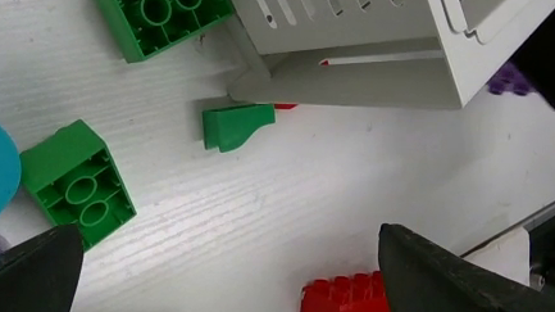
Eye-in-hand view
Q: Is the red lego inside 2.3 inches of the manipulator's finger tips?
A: no
